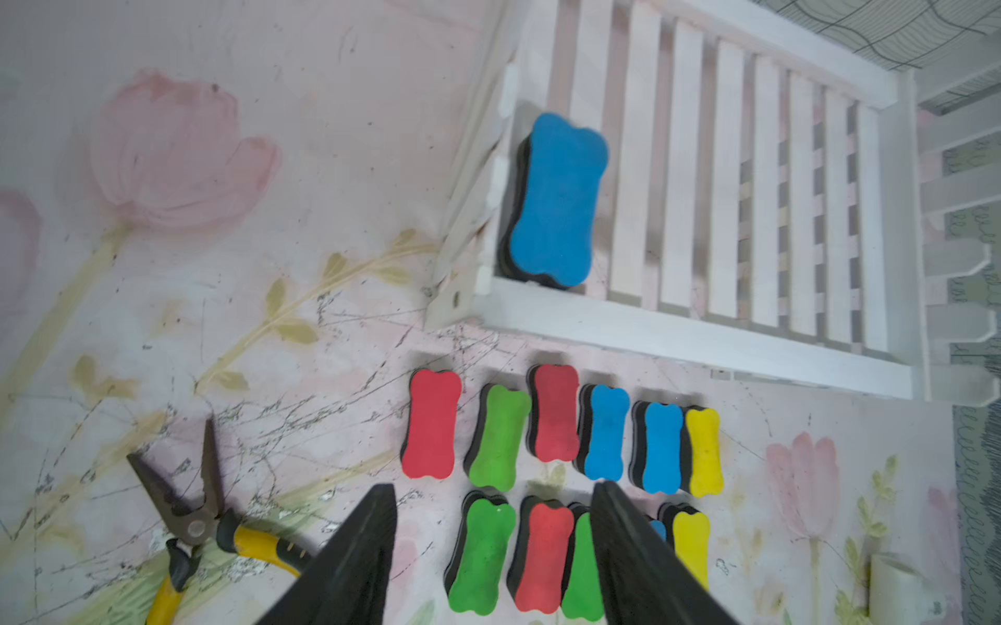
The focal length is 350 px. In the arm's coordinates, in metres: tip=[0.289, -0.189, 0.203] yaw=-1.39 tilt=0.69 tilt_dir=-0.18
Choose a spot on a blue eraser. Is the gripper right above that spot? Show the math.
Blue eraser: at (547, 248)
Spot straight below the gripper: (429, 418)
Error right in the picture: about 0.033 m
Error up in the picture: about 0.080 m
Picture right, in the arm's axes = (cos(yaw), sin(yaw)) = (cos(-1.39), sin(-1.39)) = (0.180, -0.984)
Picture up, in the arm's axes = (-sin(yaw), cos(yaw)) = (0.984, 0.180)
Move = error right * picture right + error up * picture up = 0.033 * (0.180, -0.984) + 0.080 * (0.984, 0.180) = (0.085, -0.018) m
Goal = tip + move = (0.289, -0.189) + (0.085, -0.018) = (0.374, -0.207) m
Length of the move = sqrt(0.085^2 + (-0.018)^2) = 0.087 m
Lined up (within 0.02 m)? 0.087 >= 0.02, so no
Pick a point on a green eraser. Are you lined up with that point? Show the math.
Green eraser: at (505, 407)
Spot straight below the gripper: (429, 418)
Error right in the picture: about 0.058 m
Error up in the picture: about 0.006 m
Picture right, in the arm's axes = (cos(yaw), sin(yaw)) = (cos(-1.39), sin(-1.39)) = (0.180, -0.984)
Picture up, in the arm's axes = (-sin(yaw), cos(yaw)) = (0.984, 0.180)
Move = error right * picture right + error up * picture up = 0.058 * (0.180, -0.984) + 0.006 * (0.984, 0.180) = (0.016, -0.056) m
Goal = tip + move = (0.289, -0.189) + (0.016, -0.056) = (0.305, -0.245) m
Length of the move = sqrt(0.016^2 + (-0.056)^2) = 0.058 m
Lined up (within 0.02 m)? 0.058 >= 0.02, so no
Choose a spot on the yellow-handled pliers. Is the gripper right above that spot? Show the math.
Yellow-handled pliers: at (203, 524)
Spot straight below the gripper: (429, 418)
Error right in the picture: about -0.139 m
Error up in the picture: about -0.058 m
Picture right, in the arm's axes = (cos(yaw), sin(yaw)) = (cos(-1.39), sin(-1.39)) = (0.180, -0.984)
Picture up, in the arm's axes = (-sin(yaw), cos(yaw)) = (0.984, 0.180)
Move = error right * picture right + error up * picture up = -0.139 * (0.180, -0.984) + (-0.058) * (0.984, 0.180) = (-0.082, 0.126) m
Goal = tip + move = (0.289, -0.189) + (-0.082, 0.126) = (0.207, -0.063) m
Length of the move = sqrt((-0.082)^2 + 0.126^2) = 0.150 m
Lined up (within 0.02 m)? 0.150 >= 0.02, so no
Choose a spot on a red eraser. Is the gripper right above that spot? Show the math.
Red eraser: at (436, 389)
Spot straight below the gripper: (429, 418)
Error right in the picture: about 0.004 m
Error up in the picture: about 0.020 m
Picture right, in the arm's axes = (cos(yaw), sin(yaw)) = (cos(-1.39), sin(-1.39)) = (0.180, -0.984)
Picture up, in the arm's axes = (-sin(yaw), cos(yaw)) = (0.984, 0.180)
Move = error right * picture right + error up * picture up = 0.004 * (0.180, -0.984) + 0.020 * (0.984, 0.180) = (0.020, 0.000) m
Goal = tip + move = (0.289, -0.189) + (0.020, 0.000) = (0.309, -0.189) m
Length of the move = sqrt(0.020^2 + 0.000^2) = 0.02000 m
Lined up (within 0.02 m)? 0.02000 >= 0.02, so no
